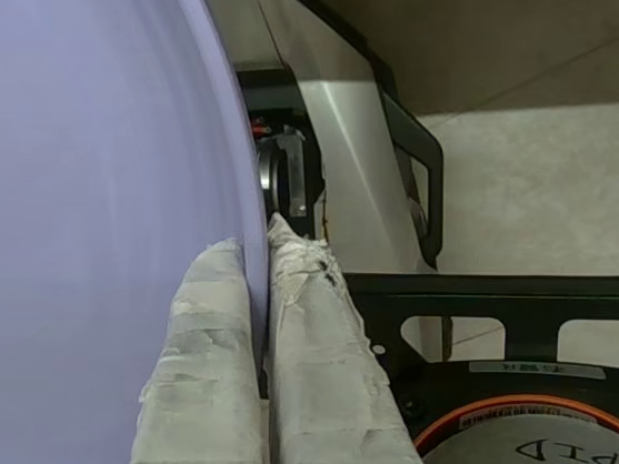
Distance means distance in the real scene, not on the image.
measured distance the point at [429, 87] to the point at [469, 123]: 7.0 centimetres
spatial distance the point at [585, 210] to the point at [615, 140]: 9.2 centimetres
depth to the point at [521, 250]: 101.3 centimetres
